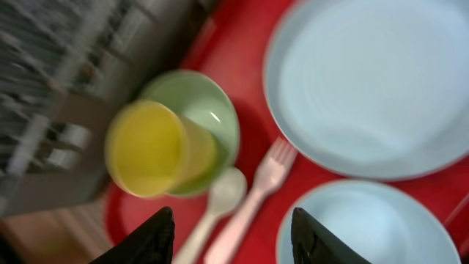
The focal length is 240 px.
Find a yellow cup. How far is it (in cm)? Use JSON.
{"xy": [160, 147], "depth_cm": 23.2}
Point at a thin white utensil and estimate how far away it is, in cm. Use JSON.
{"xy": [277, 162], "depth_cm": 23.5}
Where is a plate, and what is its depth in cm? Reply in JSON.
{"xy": [367, 67], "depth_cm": 21.9}
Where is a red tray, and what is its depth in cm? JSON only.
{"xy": [225, 56], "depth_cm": 26.9}
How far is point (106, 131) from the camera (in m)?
0.282
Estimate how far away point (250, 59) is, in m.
0.259
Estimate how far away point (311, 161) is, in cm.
23.0
